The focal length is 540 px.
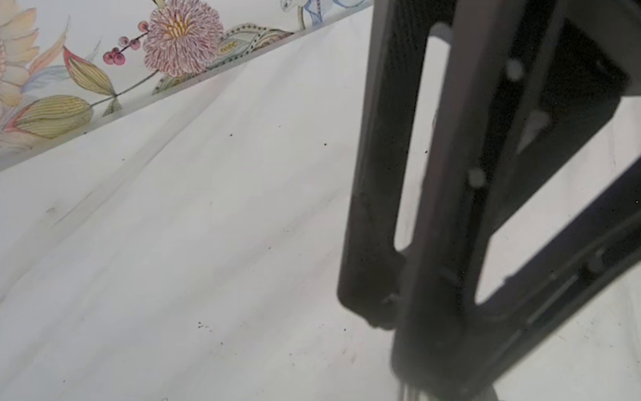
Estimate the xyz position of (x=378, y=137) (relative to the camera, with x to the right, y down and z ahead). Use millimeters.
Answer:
(13, -13, 113)

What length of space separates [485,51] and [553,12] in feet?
0.033

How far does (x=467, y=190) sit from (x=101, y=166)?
0.471 meters

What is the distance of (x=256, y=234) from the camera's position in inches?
16.65

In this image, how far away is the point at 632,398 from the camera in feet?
0.969

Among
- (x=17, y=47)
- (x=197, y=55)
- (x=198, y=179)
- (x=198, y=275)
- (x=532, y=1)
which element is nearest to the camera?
(x=532, y=1)

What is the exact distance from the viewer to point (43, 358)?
36.7cm

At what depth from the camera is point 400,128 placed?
0.376 feet

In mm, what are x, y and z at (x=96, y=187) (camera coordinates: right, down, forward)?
(-178, -12, 480)

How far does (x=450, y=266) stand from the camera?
0.082 meters

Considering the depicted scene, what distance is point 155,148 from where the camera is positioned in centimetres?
51.2

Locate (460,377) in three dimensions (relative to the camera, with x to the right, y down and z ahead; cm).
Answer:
(2.4, 2.7, 8.8)

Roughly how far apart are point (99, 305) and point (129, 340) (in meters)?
0.038

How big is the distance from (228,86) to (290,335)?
0.991 feet

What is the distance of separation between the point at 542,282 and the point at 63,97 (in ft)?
1.827

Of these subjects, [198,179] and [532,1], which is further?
[198,179]

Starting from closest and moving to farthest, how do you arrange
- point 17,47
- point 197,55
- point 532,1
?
point 532,1 → point 17,47 → point 197,55

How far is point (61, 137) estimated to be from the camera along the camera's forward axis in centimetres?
57.0

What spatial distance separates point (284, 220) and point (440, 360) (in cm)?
34.7

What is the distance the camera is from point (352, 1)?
2.403ft

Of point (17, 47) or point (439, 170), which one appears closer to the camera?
point (439, 170)

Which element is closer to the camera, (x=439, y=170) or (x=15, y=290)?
(x=439, y=170)

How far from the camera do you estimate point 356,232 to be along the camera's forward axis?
0.115m
